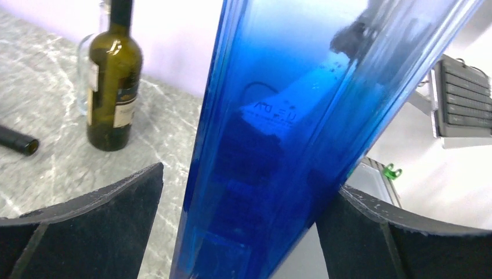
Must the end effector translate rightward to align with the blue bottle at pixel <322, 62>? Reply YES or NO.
YES

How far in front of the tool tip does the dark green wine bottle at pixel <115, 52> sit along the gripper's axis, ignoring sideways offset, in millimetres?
Still 238 mm.

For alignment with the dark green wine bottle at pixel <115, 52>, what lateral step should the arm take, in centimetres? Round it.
Roughly 18 cm to the left for the dark green wine bottle at pixel <115, 52>.

